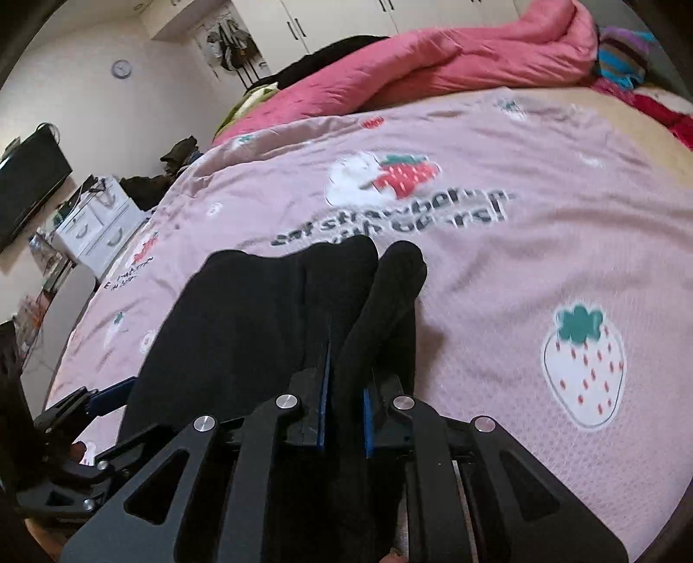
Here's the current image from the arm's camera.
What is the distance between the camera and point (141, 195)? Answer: 1329mm or so.
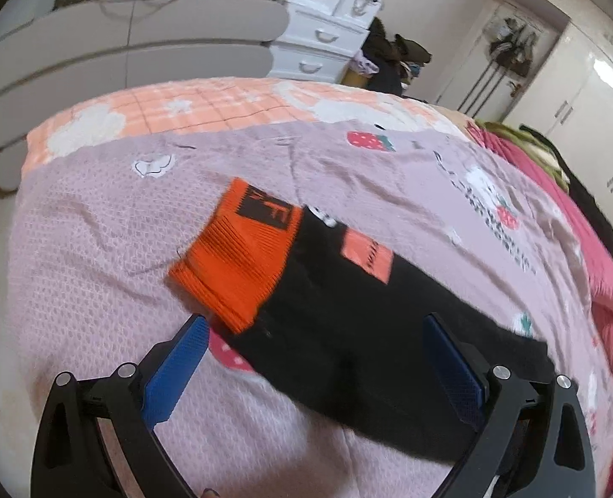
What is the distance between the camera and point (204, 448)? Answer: 86mm or so.
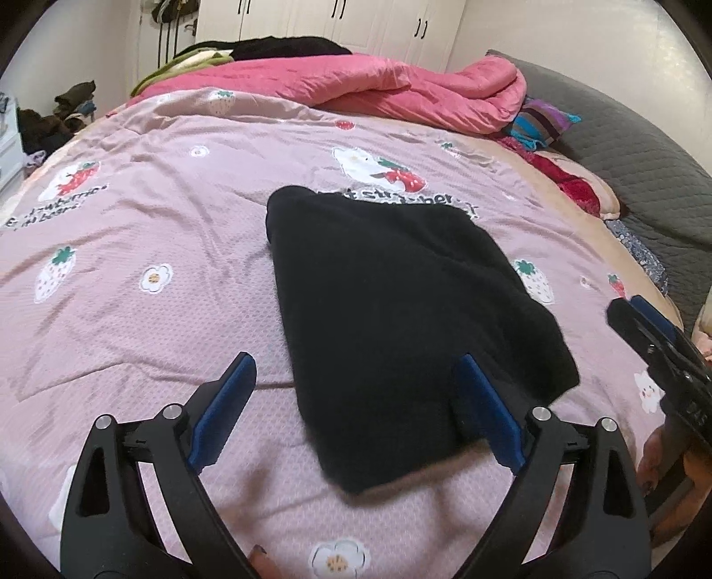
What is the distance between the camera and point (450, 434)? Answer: 118mm or so.
